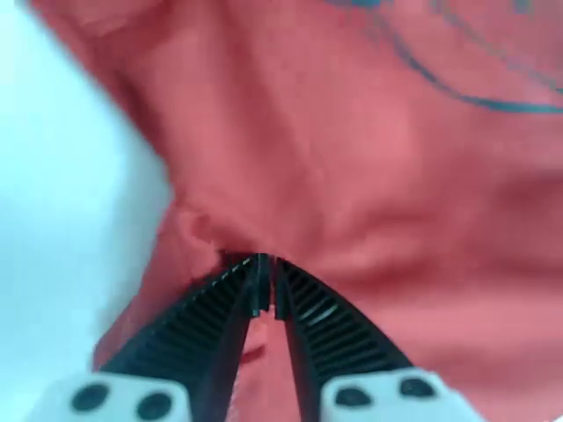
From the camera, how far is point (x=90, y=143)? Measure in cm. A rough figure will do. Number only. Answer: 12
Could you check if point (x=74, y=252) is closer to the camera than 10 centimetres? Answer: No.
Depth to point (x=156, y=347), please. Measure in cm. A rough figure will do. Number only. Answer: 9
